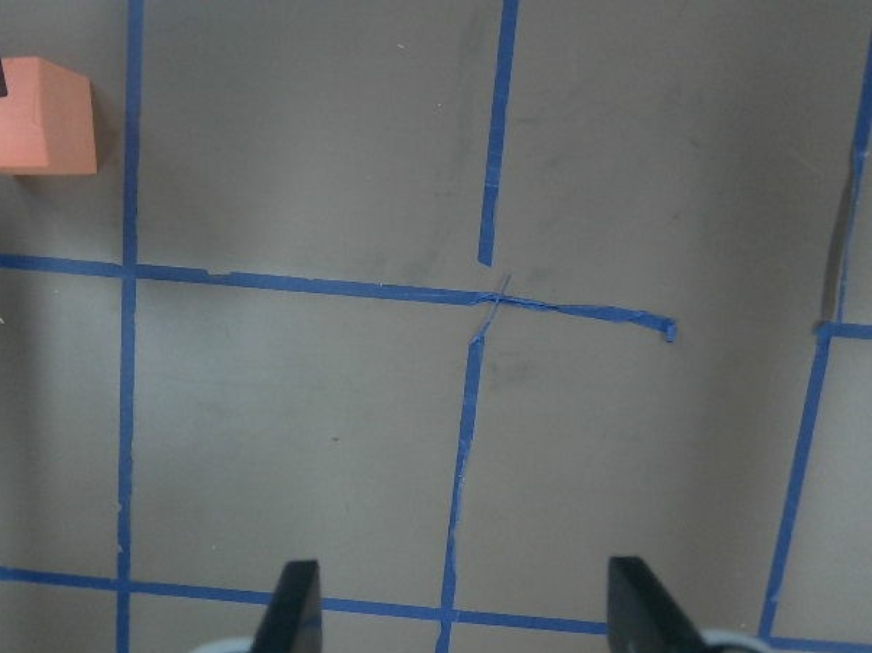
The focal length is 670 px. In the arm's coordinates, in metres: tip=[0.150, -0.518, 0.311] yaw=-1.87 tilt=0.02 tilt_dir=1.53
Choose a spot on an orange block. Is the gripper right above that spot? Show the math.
Orange block: at (35, 130)
Where the gripper would land: (441, 382)
Error right in the picture ≈ -0.237 m
Error up in the picture ≈ 0.165 m
Picture right, in the arm's axes = (cos(yaw), sin(yaw)) = (cos(-1.87), sin(-1.87)) = (-0.295, -0.956)
Picture up, in the arm's axes = (-sin(yaw), cos(yaw)) = (0.956, -0.295)
Move = error right × picture right + error up × picture up = -0.237 × (-0.295, -0.956) + 0.165 × (0.956, -0.295) = (0.228, 0.178) m
Target = tip + move = (0.150, -0.518) + (0.228, 0.178) = (0.378, -0.340) m
Length of the move = √(0.228² + 0.178²) = 0.289 m
Lined up (within 0.02 m)? 0.289 ≥ 0.02, so no
